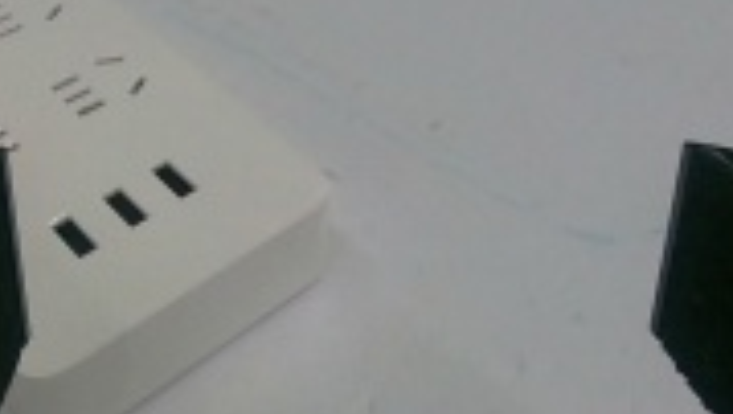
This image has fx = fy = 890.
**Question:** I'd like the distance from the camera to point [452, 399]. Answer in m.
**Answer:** 0.210m from the camera.

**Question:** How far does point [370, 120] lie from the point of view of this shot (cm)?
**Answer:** Its depth is about 27.3cm.

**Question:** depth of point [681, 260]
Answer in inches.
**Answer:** It's 4.5in away.

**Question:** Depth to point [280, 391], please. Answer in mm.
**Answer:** Looks like 207mm.

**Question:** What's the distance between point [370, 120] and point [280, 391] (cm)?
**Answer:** Around 9.8cm.

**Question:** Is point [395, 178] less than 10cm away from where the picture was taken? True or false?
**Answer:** False

